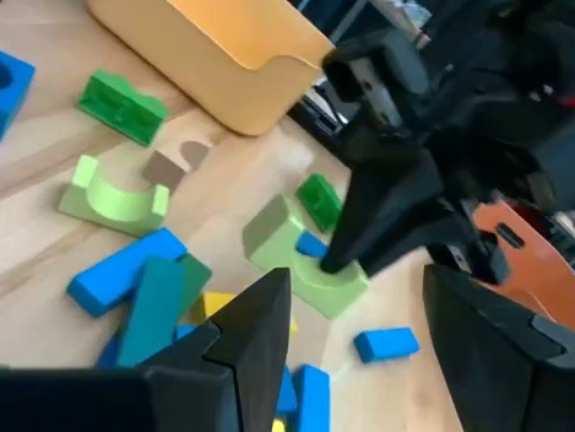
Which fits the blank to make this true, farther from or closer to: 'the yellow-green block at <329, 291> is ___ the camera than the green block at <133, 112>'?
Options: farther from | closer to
closer to
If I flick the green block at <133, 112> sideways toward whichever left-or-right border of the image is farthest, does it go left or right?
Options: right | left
right
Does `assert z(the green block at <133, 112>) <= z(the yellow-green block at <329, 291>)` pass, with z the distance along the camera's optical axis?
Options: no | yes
no
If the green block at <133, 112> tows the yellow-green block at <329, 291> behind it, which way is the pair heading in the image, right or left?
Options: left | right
left
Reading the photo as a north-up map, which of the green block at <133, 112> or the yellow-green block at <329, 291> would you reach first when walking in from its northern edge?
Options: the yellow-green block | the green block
the green block
